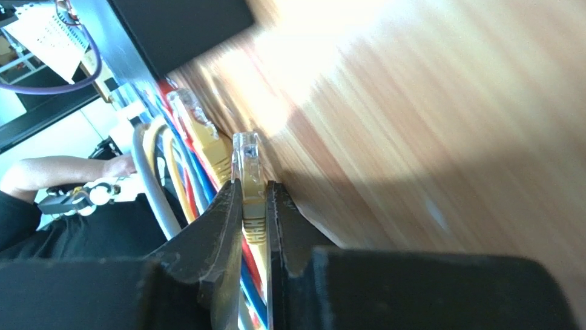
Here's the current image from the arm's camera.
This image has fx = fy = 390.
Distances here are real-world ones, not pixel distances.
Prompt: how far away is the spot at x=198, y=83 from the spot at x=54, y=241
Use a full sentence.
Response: distance from the spot at x=54, y=241 to the spot at x=198, y=83 is roughly 1.021 m

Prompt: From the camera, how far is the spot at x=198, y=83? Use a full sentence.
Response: The estimated depth of the spot at x=198, y=83 from the camera is 0.168 m.

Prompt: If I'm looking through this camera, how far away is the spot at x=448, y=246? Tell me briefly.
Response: The depth of the spot at x=448, y=246 is 0.073 m.

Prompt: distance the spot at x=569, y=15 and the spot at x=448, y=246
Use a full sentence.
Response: Measured in 3D, the distance from the spot at x=569, y=15 to the spot at x=448, y=246 is 0.048 m.

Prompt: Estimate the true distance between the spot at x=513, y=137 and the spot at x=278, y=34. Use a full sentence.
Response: As the crow flies, the spot at x=513, y=137 to the spot at x=278, y=34 is 0.049 m.

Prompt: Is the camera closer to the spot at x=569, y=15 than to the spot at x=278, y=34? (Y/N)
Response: Y

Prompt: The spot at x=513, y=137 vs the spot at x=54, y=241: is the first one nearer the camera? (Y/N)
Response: Y

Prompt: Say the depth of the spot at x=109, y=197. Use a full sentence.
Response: The distance between the camera and the spot at x=109, y=197 comes out to 0.971 m.

